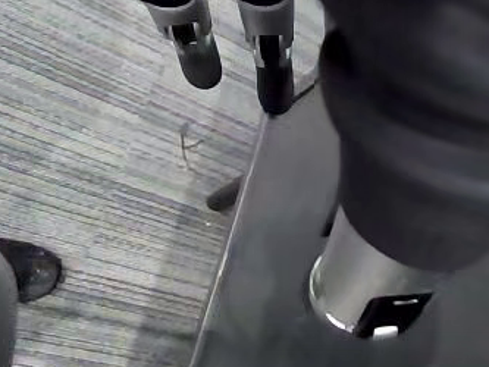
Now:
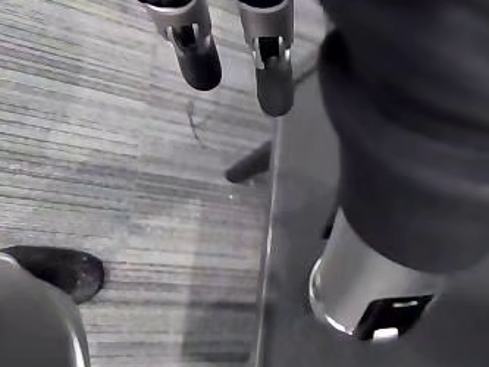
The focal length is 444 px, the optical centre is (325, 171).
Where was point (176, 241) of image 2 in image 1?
[141, 259]
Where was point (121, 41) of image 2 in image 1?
[128, 56]
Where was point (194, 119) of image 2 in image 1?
[186, 141]
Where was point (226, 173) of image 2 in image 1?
[208, 199]
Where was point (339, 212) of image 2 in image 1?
on the gripper
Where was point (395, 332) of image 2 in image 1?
on the gripper
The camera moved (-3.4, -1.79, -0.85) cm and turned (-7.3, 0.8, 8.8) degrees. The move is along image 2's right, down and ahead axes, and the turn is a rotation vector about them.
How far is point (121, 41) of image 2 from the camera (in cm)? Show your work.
In image 1: (128, 56)
Lens distortion: small
Corrected for the turn = (128, 56) rotated by (7.3, -0.8, -8.8) degrees = (92, 27)
Parallax in x = 92 − 121 = -29 px
Pixels from centre = 92 − 325 = -233 px
Depth = (focal length × move right − pixels from centre × move ahead) / parallax = (444 × (-3.4) − (-233) × (-0.85)) / (-29) = (-1509.6 − 198.05) / (-29) = -1707.65 / (-29) = 58.9 cm
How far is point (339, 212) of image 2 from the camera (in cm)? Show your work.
In image 1: it moves with the camera, so can't triangulate
Depth ≈ 9.7 cm
